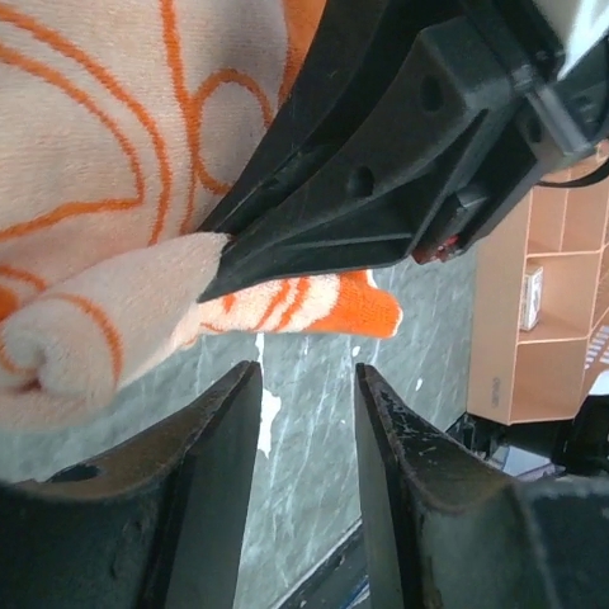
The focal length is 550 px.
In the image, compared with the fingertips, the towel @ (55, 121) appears higher.
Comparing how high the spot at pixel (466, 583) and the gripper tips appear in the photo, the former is lower.
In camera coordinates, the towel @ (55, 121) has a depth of 151 millimetres.
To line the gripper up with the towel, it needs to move 70 millimetres left.
